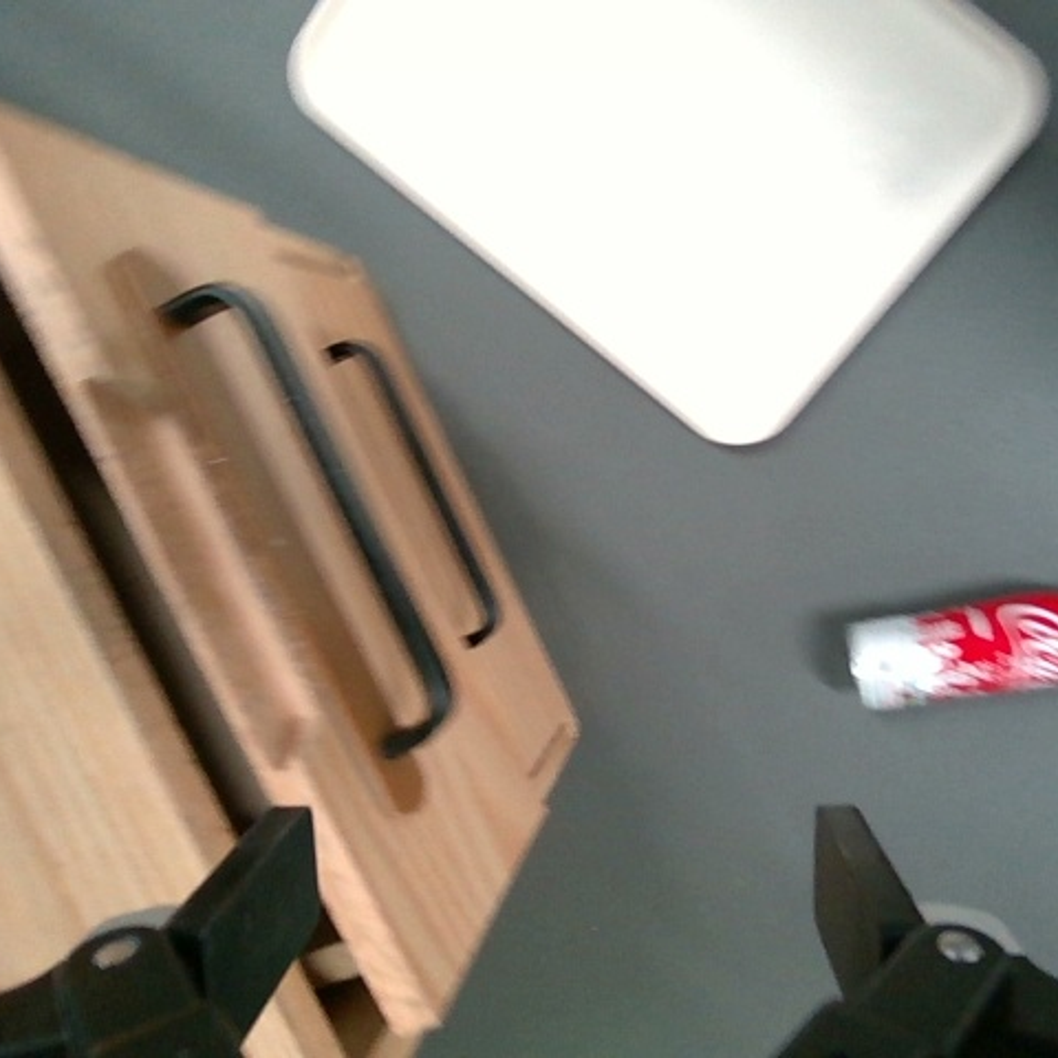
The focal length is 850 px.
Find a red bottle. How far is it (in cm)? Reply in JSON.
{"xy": [1028, 640], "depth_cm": 47.2}
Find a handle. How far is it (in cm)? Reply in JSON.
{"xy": [210, 298], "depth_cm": 27.6}
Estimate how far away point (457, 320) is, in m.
0.54
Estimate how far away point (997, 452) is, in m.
0.50
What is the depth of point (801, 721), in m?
0.54
